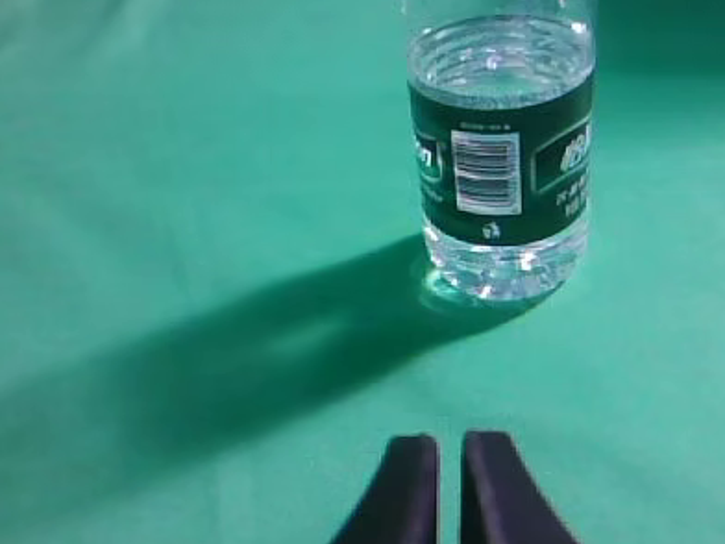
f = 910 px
> How far is the surface at (657, 324) from where the picture was taken? No need to be exact.
Maybe 0.30 meters.
> Depth reading at the surface at (270, 206)? No need to be exact.
0.38 meters or so.
> Camera distance of the surface at (165, 457)? No need to be exact.
That's 0.29 meters.
> camera to the surface at (633, 361) distance pls
No need to be exact.
Its depth is about 0.29 meters.
> What is the depth value of the surface at (439, 361)? No need to be exact.
The surface at (439, 361) sits about 0.30 meters away.
